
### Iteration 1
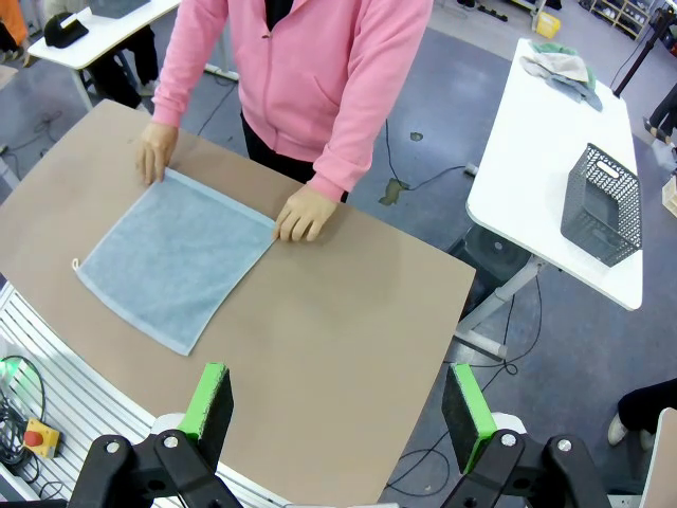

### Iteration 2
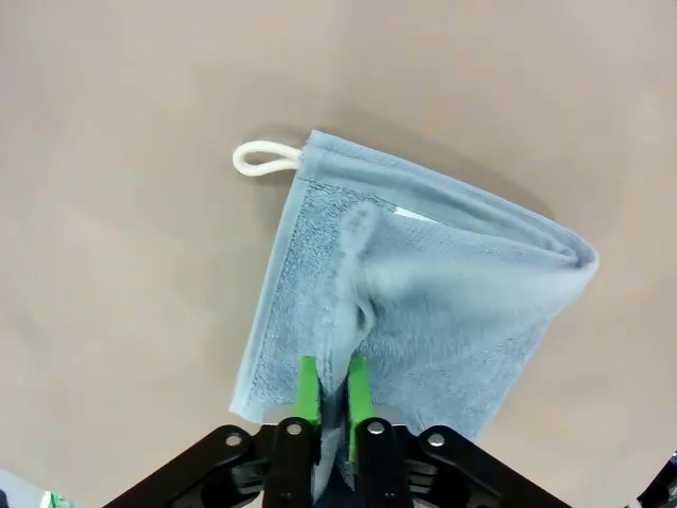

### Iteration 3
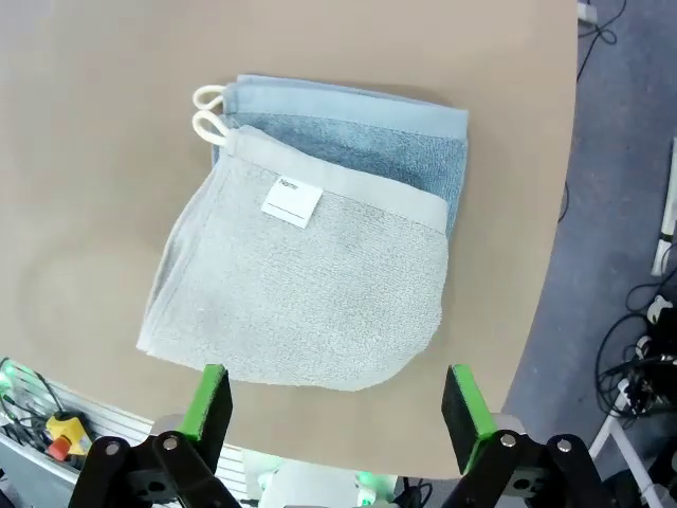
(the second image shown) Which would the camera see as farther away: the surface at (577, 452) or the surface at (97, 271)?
the surface at (577, 452)
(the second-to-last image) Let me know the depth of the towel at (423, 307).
19.3 cm
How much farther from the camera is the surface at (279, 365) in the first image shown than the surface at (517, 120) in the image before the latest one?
51.0 cm
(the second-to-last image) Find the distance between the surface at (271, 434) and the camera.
10.3 cm
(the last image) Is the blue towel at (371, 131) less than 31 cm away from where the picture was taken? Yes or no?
yes
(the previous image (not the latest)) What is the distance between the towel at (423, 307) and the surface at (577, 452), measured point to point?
27.1 cm
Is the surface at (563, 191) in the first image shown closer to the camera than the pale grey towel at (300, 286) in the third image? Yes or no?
no
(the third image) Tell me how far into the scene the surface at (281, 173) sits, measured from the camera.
22.9 cm
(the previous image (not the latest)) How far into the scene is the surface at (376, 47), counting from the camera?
15.8 cm
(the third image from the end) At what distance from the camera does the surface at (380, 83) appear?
62.2 cm
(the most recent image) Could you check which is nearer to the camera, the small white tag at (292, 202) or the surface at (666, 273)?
the small white tag at (292, 202)
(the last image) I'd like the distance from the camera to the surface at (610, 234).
107.4 cm
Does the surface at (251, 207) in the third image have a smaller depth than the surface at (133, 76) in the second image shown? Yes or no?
no
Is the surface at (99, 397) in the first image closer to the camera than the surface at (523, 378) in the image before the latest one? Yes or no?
no
